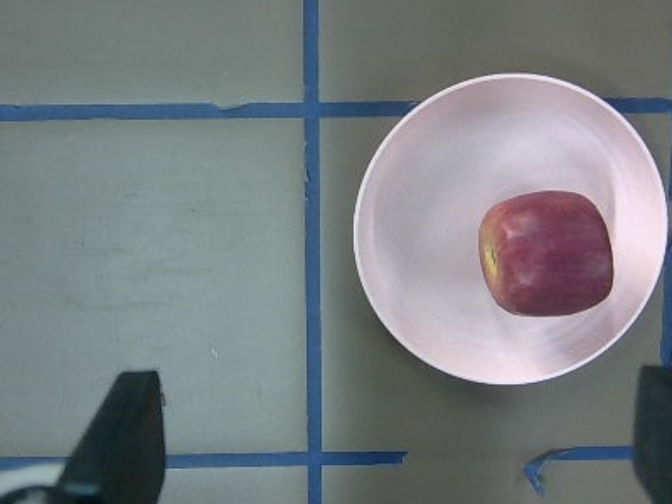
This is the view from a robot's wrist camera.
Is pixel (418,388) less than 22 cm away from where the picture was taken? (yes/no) no
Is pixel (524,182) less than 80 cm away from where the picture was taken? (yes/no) yes
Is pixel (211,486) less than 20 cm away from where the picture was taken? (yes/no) no
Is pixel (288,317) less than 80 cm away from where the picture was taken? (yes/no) yes
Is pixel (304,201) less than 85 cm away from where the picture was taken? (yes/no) yes
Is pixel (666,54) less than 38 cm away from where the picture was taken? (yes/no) no
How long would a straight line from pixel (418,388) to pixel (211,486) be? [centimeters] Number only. 15.6
